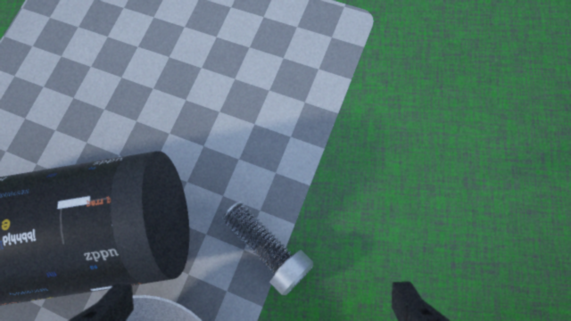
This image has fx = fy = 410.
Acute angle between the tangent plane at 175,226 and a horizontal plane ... 90°
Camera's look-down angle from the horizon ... 73°
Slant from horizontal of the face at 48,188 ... 26°
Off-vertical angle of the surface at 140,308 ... 32°
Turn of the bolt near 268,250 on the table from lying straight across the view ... 45°
